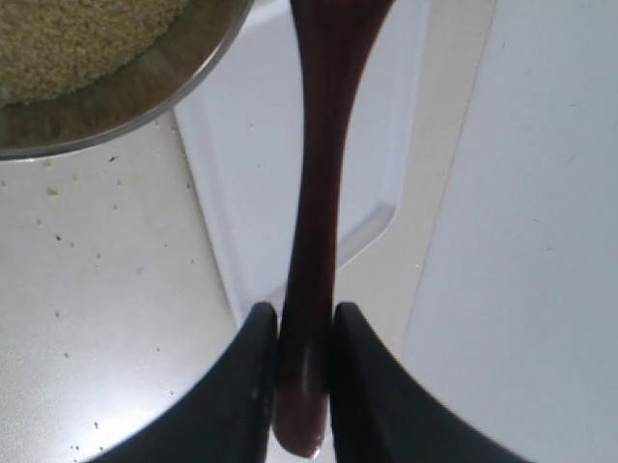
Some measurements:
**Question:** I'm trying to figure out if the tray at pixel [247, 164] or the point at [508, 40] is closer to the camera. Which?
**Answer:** The tray at pixel [247, 164].

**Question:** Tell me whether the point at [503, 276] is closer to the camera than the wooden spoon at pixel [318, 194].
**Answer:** No.

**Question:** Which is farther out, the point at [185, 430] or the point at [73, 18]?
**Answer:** The point at [73, 18].

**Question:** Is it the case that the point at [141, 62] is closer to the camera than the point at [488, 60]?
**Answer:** Yes.

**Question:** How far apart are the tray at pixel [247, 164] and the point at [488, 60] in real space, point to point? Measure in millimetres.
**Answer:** 274 millimetres.

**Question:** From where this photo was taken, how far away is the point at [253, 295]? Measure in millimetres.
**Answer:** 366 millimetres.

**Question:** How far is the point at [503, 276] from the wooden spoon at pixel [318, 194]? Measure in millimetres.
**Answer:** 500 millimetres.

